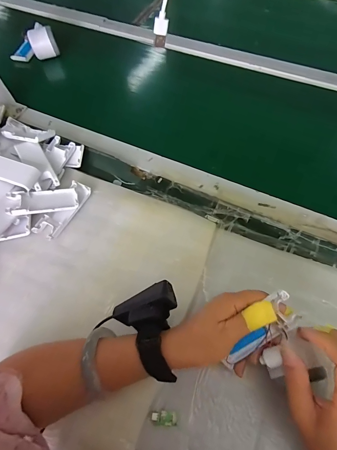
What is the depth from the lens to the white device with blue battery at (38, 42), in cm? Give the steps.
Edge pixels: (10, 55), (58, 55)
Physical size across the line of sight ≈ 11.2 cm
Apparent size = 58 - 10 = 48 px
Focal length ≈ 280 px
Distance = focal length · physical size / apparent size = 280 · 11.2 / 48 = 65.3 cm
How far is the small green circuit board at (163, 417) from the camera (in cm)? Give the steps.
Edge pixels: (150, 416), (177, 419)
Physical size across the line of sight ≈ 3.1 cm
Apparent size = √((177 - 150)² + (419 - 416)²) = 27 px
Distance = focal length · physical size / apparent size = 280 · 3.1 / 27 = 32.1 cm
